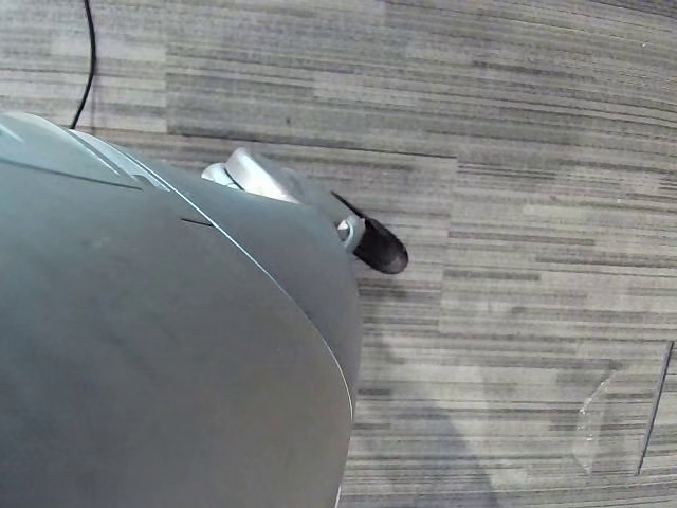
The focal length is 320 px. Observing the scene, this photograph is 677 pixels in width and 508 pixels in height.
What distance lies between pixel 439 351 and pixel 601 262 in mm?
351

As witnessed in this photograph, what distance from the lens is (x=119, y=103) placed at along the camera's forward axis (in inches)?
20.06

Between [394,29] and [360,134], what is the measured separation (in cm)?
16.9

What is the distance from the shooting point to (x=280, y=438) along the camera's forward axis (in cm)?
12.2

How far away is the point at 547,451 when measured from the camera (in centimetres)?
65.9

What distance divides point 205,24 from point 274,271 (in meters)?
0.56

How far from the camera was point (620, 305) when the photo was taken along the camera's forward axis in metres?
0.63

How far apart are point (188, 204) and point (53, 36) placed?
63.6 centimetres

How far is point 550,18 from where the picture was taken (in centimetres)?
52.7

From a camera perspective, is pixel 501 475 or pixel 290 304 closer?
pixel 290 304

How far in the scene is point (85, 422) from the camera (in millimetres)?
74

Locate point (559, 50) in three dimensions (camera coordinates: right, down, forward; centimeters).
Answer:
(35.5, -35.4, 53.7)

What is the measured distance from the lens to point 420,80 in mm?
534

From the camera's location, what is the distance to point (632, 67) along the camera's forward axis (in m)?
0.55

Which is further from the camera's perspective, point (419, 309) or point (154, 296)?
point (419, 309)

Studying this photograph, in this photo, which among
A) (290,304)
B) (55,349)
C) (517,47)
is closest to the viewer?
(55,349)

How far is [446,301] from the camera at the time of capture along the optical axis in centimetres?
59.2

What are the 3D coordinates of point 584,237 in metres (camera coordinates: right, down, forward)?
(0.441, -0.044, 0.597)

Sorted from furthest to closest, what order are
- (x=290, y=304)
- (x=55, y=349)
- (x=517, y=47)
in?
(x=517, y=47)
(x=290, y=304)
(x=55, y=349)

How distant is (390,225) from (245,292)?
49.0 cm

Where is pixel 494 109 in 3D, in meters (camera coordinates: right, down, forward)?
(0.251, -0.260, 0.549)

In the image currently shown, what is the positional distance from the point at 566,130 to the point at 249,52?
1.818 ft

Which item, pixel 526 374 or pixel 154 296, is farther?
pixel 526 374
